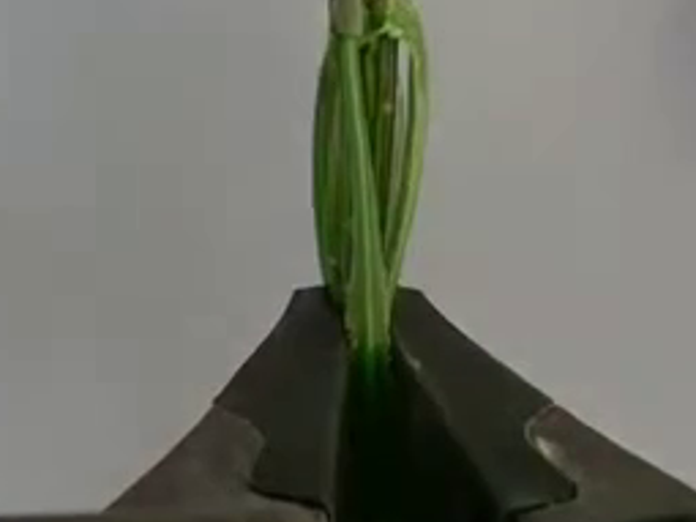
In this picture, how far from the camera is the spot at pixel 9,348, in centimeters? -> It's 23.3cm away.
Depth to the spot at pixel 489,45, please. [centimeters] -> The camera is 29.0cm from the spot at pixel 489,45.
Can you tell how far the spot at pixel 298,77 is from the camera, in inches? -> It's 10.3in away.
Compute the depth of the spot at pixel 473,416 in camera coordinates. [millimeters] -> Maybe 75mm.
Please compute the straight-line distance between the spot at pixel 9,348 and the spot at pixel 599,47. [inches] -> About 8.5in, straight-line.
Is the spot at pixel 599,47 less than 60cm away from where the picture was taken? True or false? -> true
